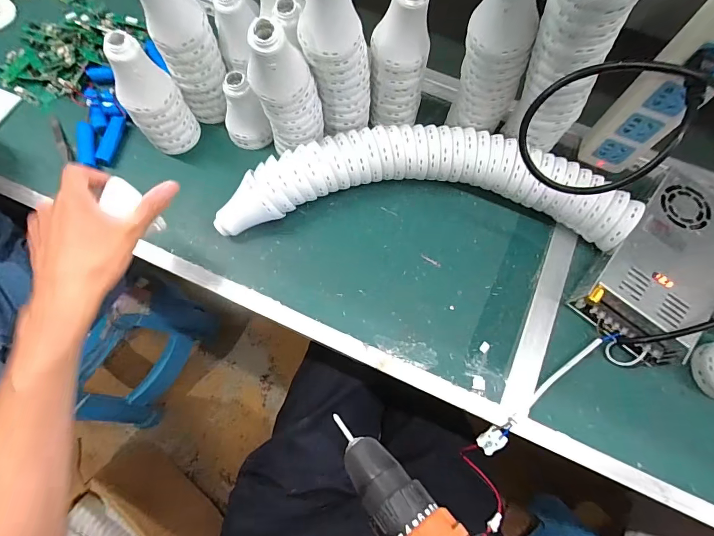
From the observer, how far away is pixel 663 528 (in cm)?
62.5

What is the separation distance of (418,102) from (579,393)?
403 millimetres

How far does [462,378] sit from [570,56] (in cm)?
33.5

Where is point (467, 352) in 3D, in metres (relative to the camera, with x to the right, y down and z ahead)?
(0.127, 0.096, 0.435)

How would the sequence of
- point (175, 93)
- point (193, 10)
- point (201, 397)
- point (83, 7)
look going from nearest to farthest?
1. point (193, 10)
2. point (175, 93)
3. point (83, 7)
4. point (201, 397)

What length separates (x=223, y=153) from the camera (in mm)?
519

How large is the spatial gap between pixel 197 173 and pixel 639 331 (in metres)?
0.57

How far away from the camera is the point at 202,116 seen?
0.52 m

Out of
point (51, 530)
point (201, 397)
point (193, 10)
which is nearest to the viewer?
point (51, 530)

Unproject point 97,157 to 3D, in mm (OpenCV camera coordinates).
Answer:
(-339, -145, 496)

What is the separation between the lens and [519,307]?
452 mm

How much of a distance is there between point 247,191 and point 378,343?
0.23 m

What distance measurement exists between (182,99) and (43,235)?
240 mm

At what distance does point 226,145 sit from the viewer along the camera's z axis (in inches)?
20.54

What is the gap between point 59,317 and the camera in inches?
12.14

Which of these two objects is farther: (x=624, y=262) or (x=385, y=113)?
(x=385, y=113)

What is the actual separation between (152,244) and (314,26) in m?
0.31

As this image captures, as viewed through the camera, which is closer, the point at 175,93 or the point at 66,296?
the point at 66,296

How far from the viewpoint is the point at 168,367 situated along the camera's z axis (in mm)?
964

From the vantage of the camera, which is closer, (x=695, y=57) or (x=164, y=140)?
(x=695, y=57)

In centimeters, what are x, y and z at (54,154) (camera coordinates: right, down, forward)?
(-40.3, -15.1, 50.6)

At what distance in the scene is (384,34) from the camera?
15.81 inches

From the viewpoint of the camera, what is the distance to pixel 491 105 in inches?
17.37
